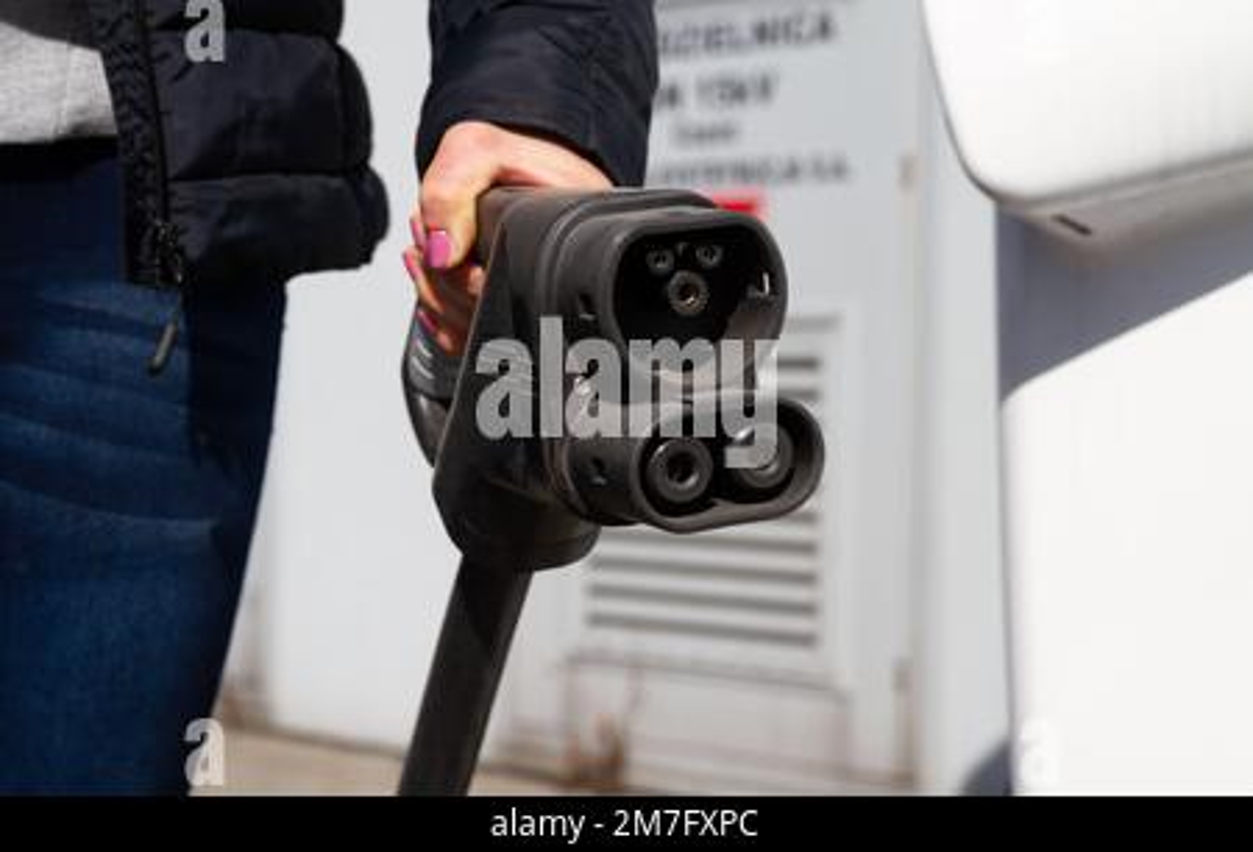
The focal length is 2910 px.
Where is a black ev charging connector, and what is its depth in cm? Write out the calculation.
Location: (558, 413)
Edge pixels: (402, 792), (708, 201)
Apparent span = sqrt((708 - 402)^2 + (792 - 201)^2) = 666 px
Real span: about 25.0 cm
Depth = focal length * real span / apparent span = 2910 * 25.0 / 666 = 109.2 cm
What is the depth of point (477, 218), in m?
1.18
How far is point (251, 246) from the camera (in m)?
1.29
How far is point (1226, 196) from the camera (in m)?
1.07
